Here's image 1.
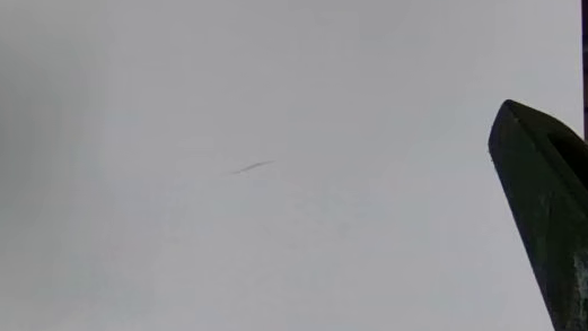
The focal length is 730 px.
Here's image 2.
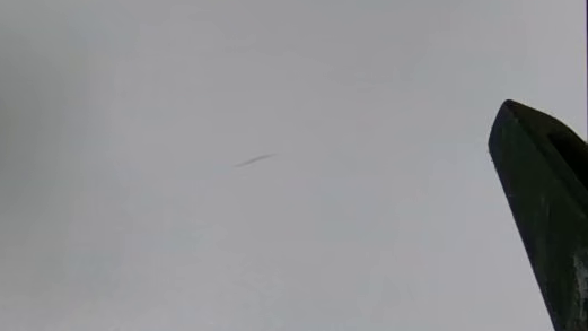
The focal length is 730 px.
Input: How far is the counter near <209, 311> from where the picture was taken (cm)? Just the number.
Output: 33.7
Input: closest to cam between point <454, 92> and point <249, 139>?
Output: point <249, 139>
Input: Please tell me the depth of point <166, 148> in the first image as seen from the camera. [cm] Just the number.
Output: 34.2
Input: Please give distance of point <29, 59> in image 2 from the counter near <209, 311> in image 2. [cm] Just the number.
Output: 14.1
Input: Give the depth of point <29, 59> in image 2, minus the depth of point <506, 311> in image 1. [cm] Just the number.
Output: -10.0
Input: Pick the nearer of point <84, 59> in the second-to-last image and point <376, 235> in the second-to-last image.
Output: point <84, 59> in the second-to-last image
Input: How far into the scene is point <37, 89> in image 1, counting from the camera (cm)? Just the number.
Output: 31.8
